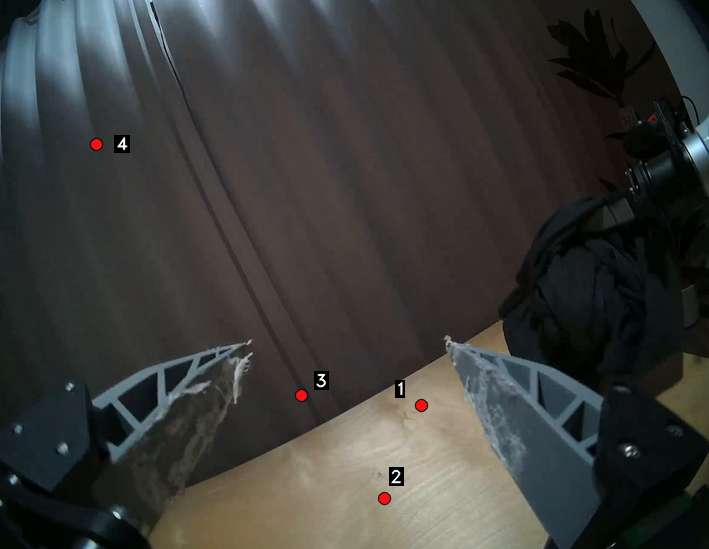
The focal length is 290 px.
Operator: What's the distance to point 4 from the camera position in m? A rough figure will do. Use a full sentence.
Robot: From the viewpoint of this photo, point 4 is 0.84 m away.
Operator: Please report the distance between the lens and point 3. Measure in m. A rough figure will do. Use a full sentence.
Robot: Seen from the camera, point 3 lies at a depth of 1.02 m.
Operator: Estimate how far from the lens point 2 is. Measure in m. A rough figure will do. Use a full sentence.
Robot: From the viewpoint of this photo, point 2 is 0.35 m away.
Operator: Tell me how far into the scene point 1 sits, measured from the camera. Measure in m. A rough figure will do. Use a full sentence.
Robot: The distance between the camera and point 1 comes out to 0.49 m.
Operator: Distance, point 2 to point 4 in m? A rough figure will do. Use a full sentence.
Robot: Between point 2 and point 4, the distance is 1.29 m.
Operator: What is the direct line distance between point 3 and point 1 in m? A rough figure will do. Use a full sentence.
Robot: Point 1 lies at a distance from point 3 of about 0.64 m.
